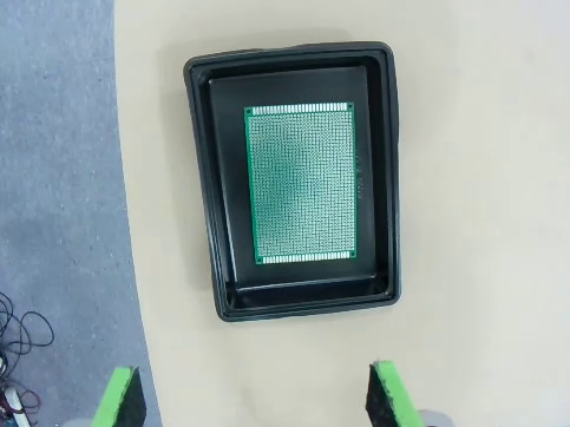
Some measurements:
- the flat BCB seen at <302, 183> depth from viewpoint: 12.4 in
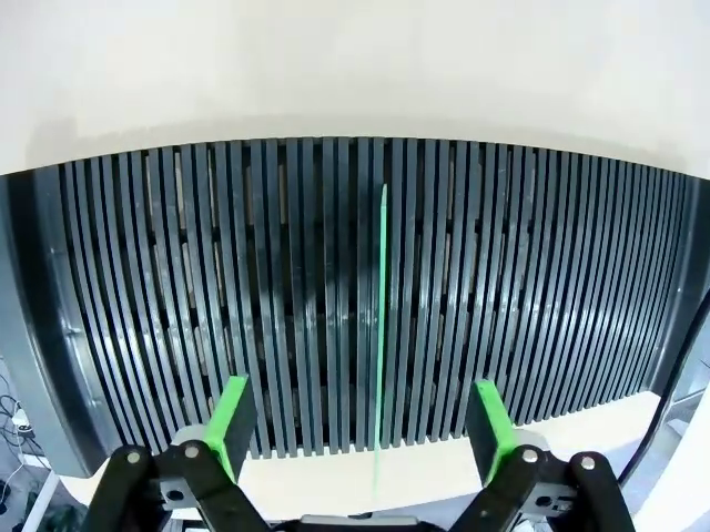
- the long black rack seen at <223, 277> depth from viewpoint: 7.3 in
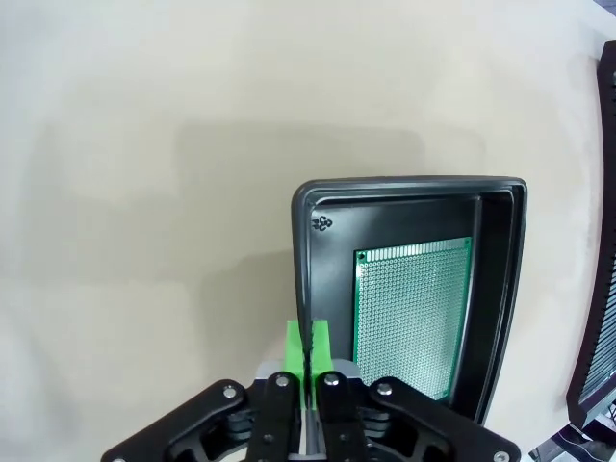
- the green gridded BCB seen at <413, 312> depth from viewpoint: 7.5 in
